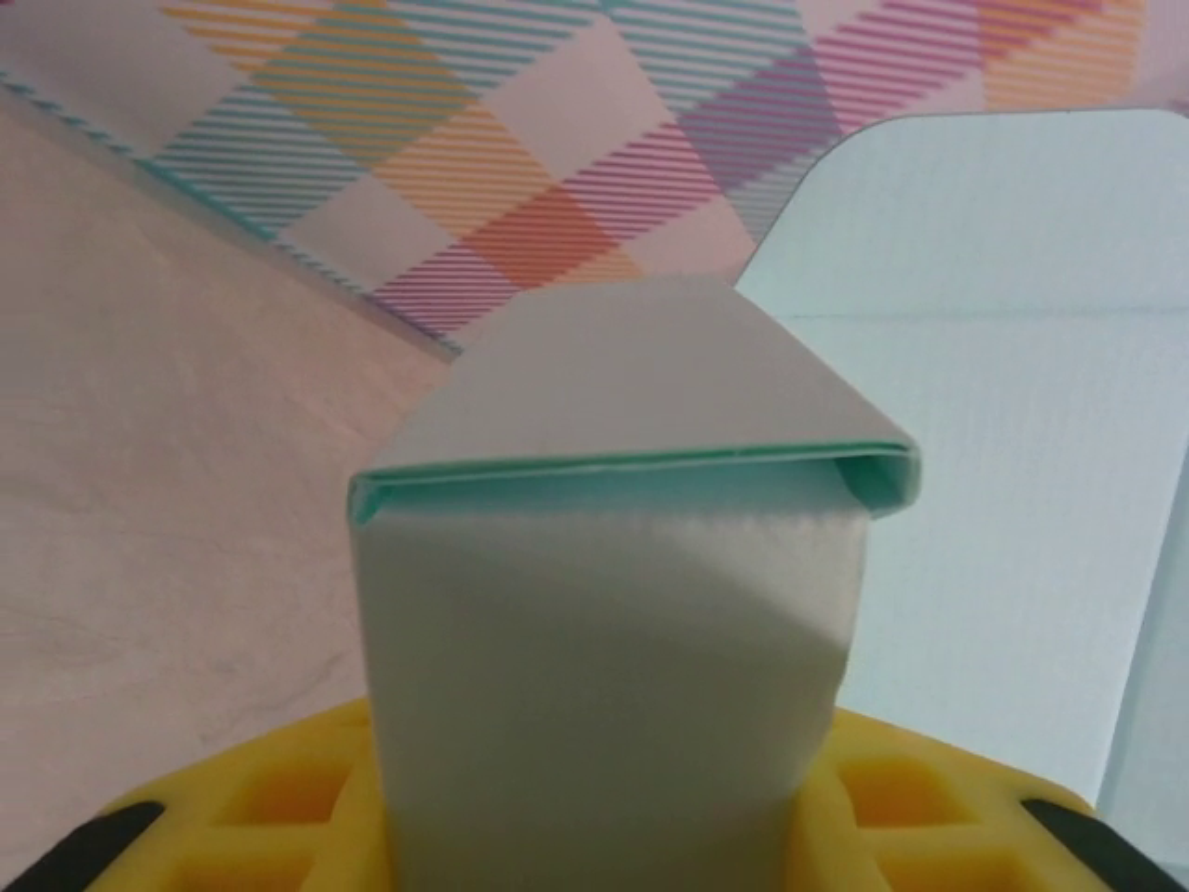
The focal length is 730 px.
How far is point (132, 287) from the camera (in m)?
0.38
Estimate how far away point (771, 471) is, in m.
0.06
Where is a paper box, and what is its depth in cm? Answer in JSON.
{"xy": [608, 530], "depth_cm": 5.5}
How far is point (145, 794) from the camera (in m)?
0.06
